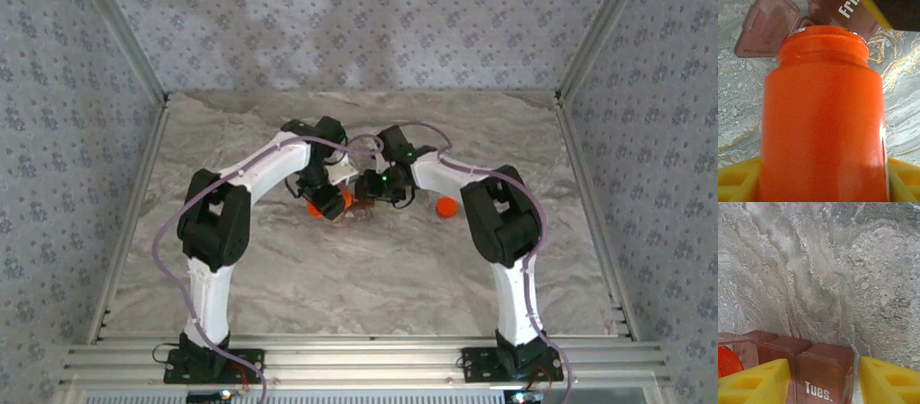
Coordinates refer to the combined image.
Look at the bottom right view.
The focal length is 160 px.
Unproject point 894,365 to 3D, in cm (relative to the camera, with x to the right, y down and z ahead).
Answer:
(3.6, 3.0, 7.7)

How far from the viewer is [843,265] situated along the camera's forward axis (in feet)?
0.305

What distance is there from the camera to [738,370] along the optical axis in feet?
0.348

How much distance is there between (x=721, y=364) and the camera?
99 mm

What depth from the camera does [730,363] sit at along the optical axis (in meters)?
0.103

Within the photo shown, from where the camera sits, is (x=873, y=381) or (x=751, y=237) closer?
(x=873, y=381)

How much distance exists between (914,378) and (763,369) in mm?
66

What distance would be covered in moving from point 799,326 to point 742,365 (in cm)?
4.6

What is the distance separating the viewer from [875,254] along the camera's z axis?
0.084m

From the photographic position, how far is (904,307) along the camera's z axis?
0.082 meters

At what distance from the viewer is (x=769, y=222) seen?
0.369ft

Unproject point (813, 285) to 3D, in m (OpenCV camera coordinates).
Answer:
(-0.004, -0.011, 0.104)

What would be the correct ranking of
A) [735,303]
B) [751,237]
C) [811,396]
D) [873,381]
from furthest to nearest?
[735,303] → [751,237] → [811,396] → [873,381]

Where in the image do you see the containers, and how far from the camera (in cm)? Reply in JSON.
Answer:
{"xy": [824, 370], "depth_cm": 8.2}

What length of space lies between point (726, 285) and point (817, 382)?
0.116m

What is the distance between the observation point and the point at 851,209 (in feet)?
0.282

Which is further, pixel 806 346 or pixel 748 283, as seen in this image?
pixel 748 283
